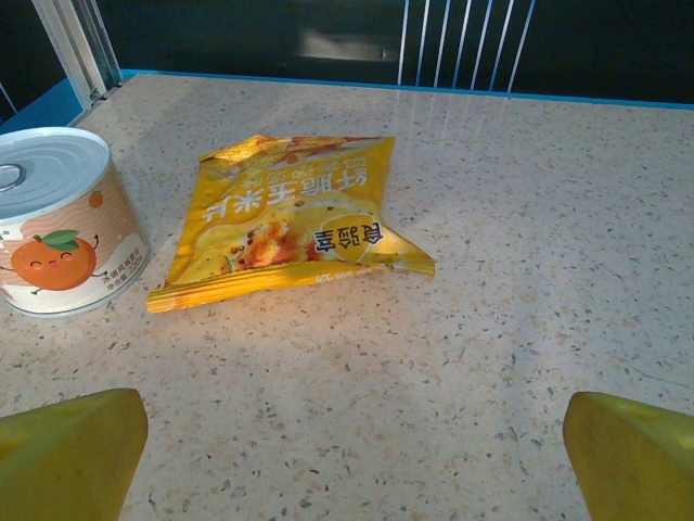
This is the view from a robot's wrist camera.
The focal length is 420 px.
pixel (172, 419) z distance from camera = 174 mm
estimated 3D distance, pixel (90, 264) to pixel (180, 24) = 327 mm
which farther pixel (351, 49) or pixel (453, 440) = Pixel (351, 49)
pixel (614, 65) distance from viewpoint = 403 mm
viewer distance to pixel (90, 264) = 200 mm
